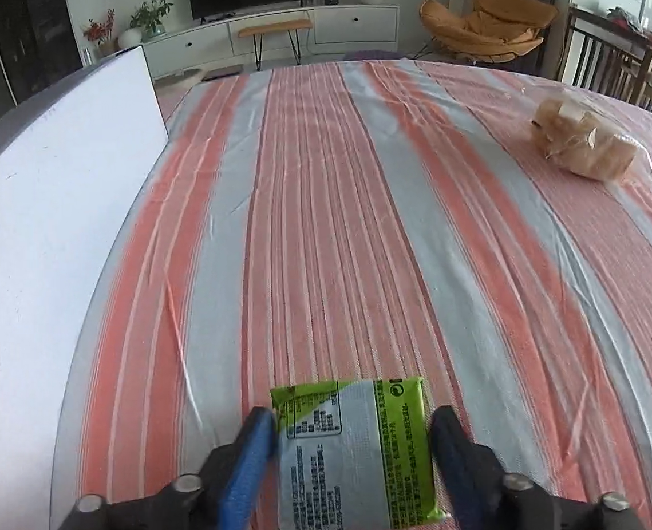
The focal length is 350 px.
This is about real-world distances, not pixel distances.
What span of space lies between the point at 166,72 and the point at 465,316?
2841 mm

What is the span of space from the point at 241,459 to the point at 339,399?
4.0cm

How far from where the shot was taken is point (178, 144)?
285mm

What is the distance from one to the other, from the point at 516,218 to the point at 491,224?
0.021m

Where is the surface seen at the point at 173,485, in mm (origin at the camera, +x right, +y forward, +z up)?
(-37, 66, -50)

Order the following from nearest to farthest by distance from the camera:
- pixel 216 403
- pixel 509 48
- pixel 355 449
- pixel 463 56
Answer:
pixel 355 449 → pixel 216 403 → pixel 509 48 → pixel 463 56

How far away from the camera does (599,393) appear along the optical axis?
114mm

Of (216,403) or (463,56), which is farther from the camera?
(463,56)

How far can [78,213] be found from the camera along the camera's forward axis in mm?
162

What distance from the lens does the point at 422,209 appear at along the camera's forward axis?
0.650 ft

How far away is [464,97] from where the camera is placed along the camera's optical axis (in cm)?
33.2

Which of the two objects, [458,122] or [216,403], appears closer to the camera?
[216,403]

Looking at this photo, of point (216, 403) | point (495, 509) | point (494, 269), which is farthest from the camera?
point (494, 269)

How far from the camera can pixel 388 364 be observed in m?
0.134

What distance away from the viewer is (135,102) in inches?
8.88

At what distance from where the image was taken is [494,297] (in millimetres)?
153

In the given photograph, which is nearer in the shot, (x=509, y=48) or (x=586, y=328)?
(x=586, y=328)

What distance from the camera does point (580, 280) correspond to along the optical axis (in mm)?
158

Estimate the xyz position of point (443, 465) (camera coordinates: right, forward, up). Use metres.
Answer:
(0.033, 0.084, -0.056)

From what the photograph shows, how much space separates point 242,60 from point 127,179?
2.516m

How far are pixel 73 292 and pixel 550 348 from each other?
238mm

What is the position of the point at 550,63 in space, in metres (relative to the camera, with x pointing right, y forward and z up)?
(1.466, 1.772, 1.472)

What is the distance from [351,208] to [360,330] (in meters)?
0.081
